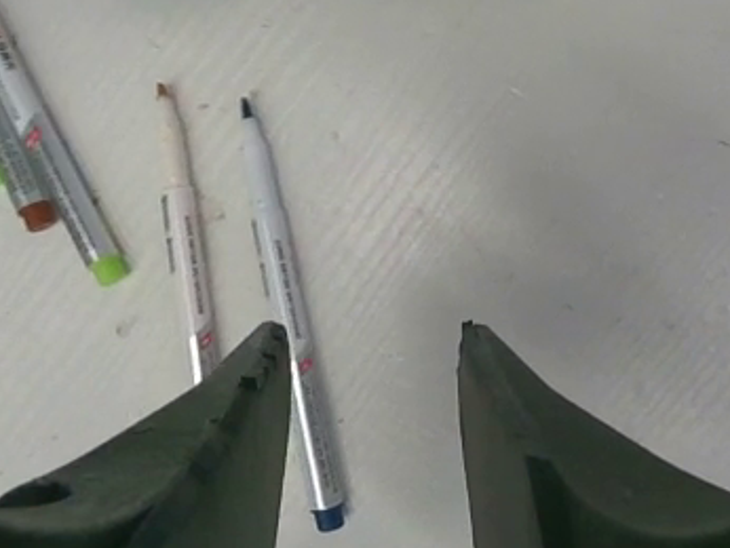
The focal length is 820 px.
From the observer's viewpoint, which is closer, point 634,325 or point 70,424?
point 634,325

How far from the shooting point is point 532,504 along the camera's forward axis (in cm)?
7.8

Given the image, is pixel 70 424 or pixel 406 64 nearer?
pixel 406 64

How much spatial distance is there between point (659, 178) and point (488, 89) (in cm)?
5.6

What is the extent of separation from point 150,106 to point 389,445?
0.131m

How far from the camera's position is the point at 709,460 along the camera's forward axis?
0.783ft

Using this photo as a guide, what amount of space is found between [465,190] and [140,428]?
16.5 centimetres

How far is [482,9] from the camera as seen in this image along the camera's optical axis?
24.2 centimetres

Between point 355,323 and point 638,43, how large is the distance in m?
0.118

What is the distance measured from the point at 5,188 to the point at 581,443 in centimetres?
23.7

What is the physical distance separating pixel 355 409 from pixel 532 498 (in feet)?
0.593

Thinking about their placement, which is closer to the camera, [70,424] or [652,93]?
[652,93]

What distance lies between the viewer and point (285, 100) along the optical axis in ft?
0.836

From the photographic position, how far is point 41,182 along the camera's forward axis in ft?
0.870

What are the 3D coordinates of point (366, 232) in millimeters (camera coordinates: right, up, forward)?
(0, 13, 253)

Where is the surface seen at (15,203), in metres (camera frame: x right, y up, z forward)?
(-0.112, 0.023, 0.264)

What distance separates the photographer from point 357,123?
0.251 metres

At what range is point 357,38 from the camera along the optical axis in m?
0.249

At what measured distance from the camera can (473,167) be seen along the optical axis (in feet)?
0.805

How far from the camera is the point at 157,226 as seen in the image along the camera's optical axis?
0.266m

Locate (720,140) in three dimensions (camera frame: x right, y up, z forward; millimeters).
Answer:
(102, 39, 232)
